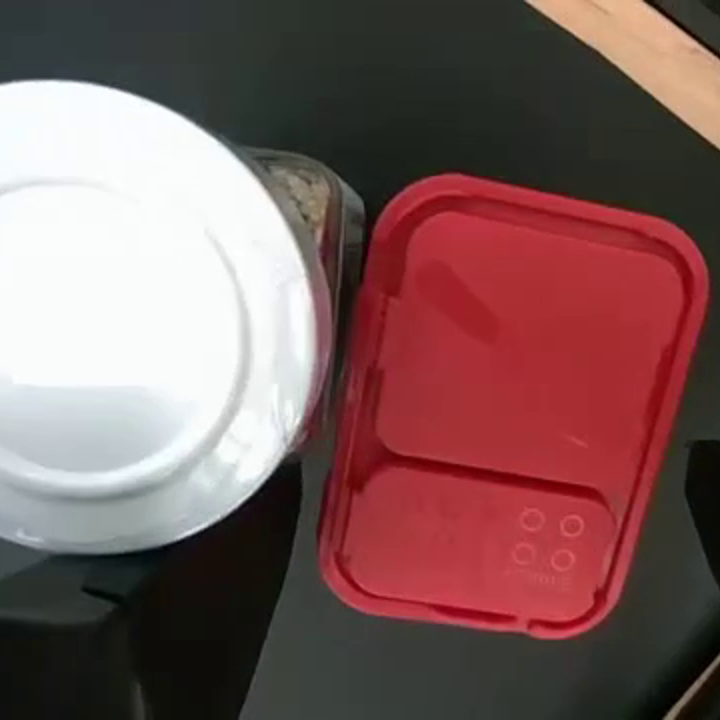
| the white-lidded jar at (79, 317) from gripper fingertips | 7 centimeters. |
